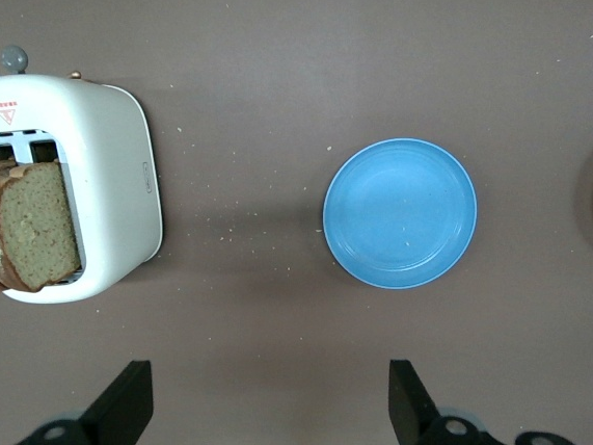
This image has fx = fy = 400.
To extend this photo's scene beyond the toaster, continuing away from the gripper, should I add canvas on the left or right edge?
Answer: left
Would the toaster be on the left or right hand side of a person facing the camera head-on?
Answer: right
